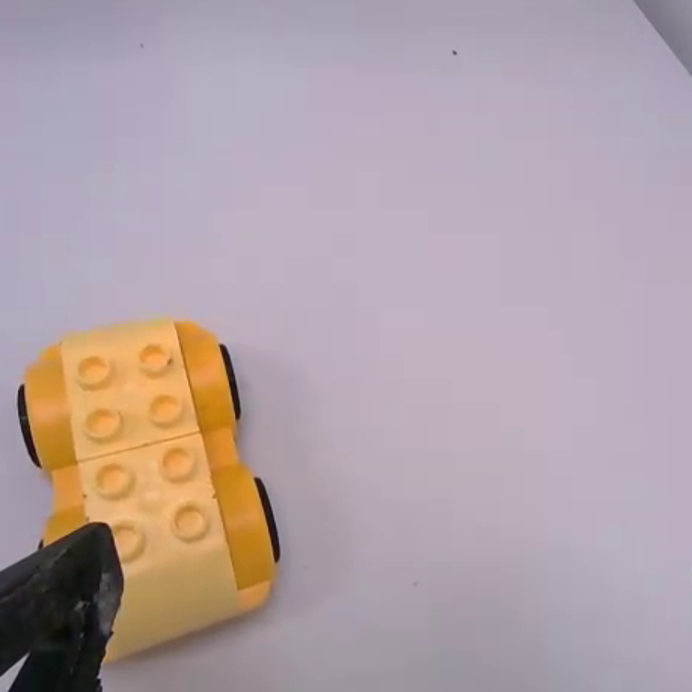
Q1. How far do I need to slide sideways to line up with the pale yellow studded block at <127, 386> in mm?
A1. left: 79

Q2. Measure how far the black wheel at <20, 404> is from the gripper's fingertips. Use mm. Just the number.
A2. 132

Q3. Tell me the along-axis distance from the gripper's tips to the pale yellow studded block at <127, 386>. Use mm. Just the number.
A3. 71

